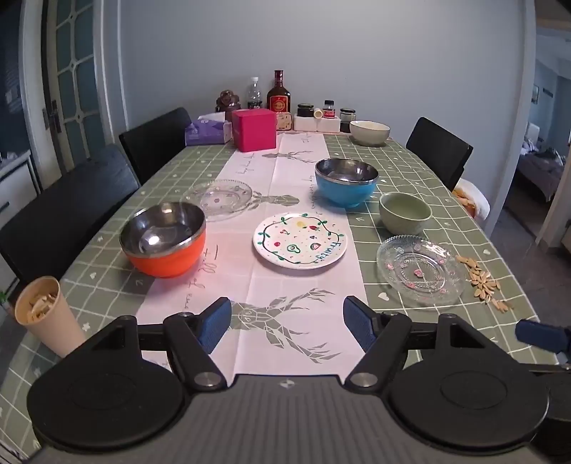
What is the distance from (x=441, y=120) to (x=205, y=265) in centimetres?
121.7

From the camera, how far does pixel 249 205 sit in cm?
52.1

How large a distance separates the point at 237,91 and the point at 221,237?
2.785ft

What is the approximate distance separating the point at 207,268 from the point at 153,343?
296 millimetres

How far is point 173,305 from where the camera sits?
315mm

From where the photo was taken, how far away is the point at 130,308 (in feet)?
0.996

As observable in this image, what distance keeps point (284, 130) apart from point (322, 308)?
33.92 inches

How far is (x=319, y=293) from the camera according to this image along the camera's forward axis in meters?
0.339

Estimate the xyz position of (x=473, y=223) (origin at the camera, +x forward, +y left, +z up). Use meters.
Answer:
(0.477, -0.406, 0.033)

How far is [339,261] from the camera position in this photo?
0.390 metres

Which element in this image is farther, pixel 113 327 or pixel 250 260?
pixel 250 260

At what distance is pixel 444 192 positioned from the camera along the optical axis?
1.924 feet

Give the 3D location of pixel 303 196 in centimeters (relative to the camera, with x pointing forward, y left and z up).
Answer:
(55.1, -3.6, 8.8)

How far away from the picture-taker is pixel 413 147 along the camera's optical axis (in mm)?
891

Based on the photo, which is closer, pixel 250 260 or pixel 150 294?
pixel 150 294

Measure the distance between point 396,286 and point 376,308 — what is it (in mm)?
53

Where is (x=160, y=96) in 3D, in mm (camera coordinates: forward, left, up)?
(1004, 581, 658)

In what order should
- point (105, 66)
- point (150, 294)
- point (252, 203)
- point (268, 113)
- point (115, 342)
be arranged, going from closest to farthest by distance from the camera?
point (115, 342) < point (150, 294) < point (252, 203) < point (268, 113) < point (105, 66)

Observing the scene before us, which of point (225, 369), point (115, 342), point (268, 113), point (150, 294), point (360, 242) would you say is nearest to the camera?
point (115, 342)

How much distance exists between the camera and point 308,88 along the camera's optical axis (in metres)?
0.985

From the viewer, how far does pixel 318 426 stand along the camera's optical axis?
4.5 centimetres

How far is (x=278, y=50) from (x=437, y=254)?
977mm
